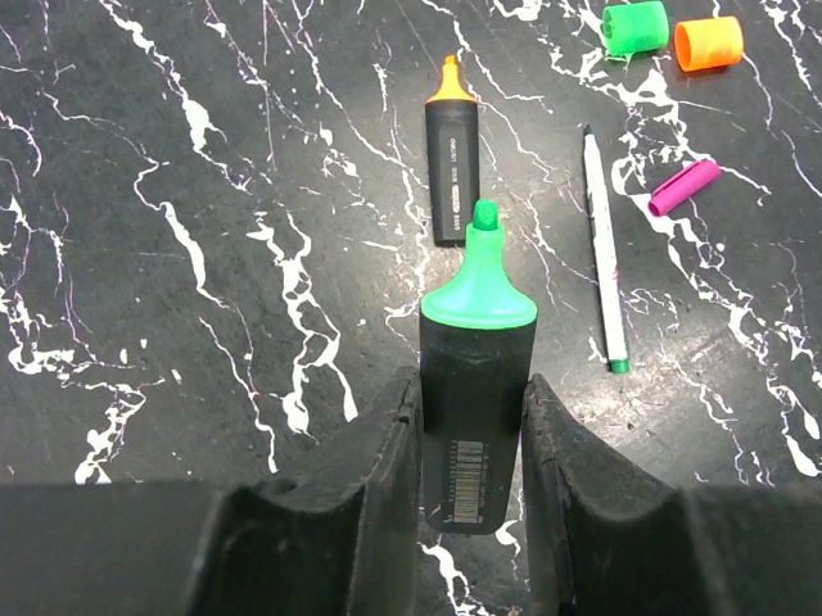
For the green cap located at column 649, row 35 versus the green marker located at column 478, row 317, closer to the camera is the green marker.
To grasp the green marker located at column 478, row 317, the gripper must open about 26 mm.
